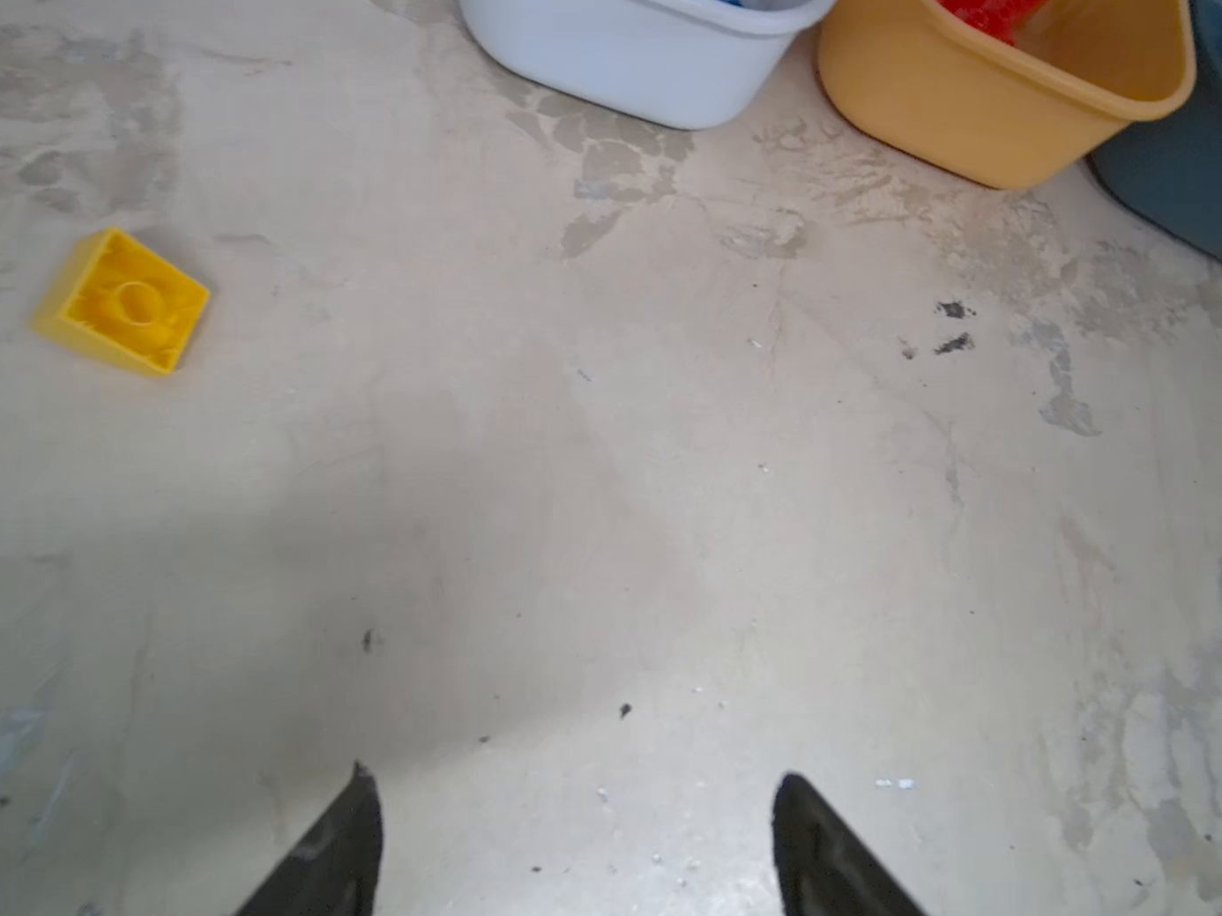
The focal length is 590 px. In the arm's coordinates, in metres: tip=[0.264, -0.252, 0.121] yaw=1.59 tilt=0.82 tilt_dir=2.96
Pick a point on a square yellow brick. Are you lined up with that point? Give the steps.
Square yellow brick: at (124, 306)
Where the gripper would land if lowered straight down: (501, 742)
Gap right in the picture ≈ -0.124 m
Gap up in the picture ≈ 0.122 m
Picture right, in the arm's axes = (cos(yaw), sin(yaw)) = (cos(1.59), sin(1.59)) = (-0.019, 1.000)
Picture up, in the arm's axes = (-sin(yaw), cos(yaw)) = (-1.000, -0.019)
Move = gap right * picture right + gap up * picture up = -0.124 * (-0.019, 1.000) + 0.122 * (-1.000, -0.019) = (-0.120, -0.126) m
Goal = tip + move = (0.264, -0.252) + (-0.120, -0.126) = (0.144, -0.378) m
Distance to move = sqrt((-0.120)^2 + (-0.126)^2) = 0.174 m
Lined up (within 0.02 m)? 0.174 >= 0.02, so no
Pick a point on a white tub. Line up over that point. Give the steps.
White tub: at (659, 52)
Where the gripper would land if lowered straight down: (501, 742)
Gap right in the picture ≈ 0.050 m
Gap up in the picture ≈ 0.235 m
Picture right, in the arm's axes = (cos(yaw), sin(yaw)) = (cos(1.59), sin(1.59)) = (-0.019, 1.000)
Picture up, in the arm's axes = (-sin(yaw), cos(yaw)) = (-1.000, -0.019)
Move = gap right * picture right + gap up * picture up = 0.050 * (-0.019, 1.000) + 0.235 * (-1.000, -0.019) = (-0.236, 0.046) m
Goal = tip + move = (0.264, -0.252) + (-0.236, 0.046) = (0.028, -0.206) m
Distance to move = sqrt((-0.236)^2 + 0.046^2) = 0.240 m
Lined up already (within 0.02 m)? 0.240 >= 0.02, so no
